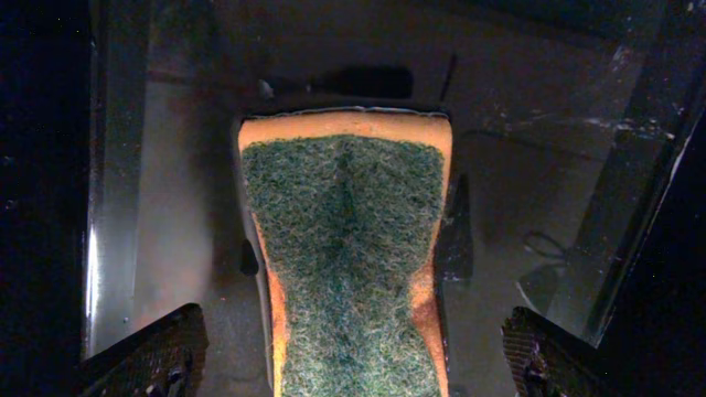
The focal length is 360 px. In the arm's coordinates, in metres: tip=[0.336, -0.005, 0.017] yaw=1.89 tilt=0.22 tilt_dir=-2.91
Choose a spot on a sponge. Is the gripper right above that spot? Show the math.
Sponge: pixel (344, 265)
Spot straight below the gripper: (352, 326)
Offset right in the image ≈ -0.002 m
Offset up in the image ≈ 0.019 m
Image right, in the arm's axes = (cos(yaw), sin(yaw)) = (cos(1.89), sin(1.89)) = (-0.314, 0.949)
Image up, in the arm's axes = (-sin(yaw), cos(yaw)) = (-0.949, -0.314)
Move = offset right × image right + offset up × image up = -0.002 × (-0.314, 0.949) + 0.019 × (-0.949, -0.314) = (-0.017, -0.008) m
Target = tip + move = (0.336, -0.005) + (-0.017, -0.008) = (0.319, -0.013) m
Length of the move = √((-0.017)² + (-0.008)²) = 0.019 m
Lined up (within 0.02 m)? 0.019 < 0.02, so yes
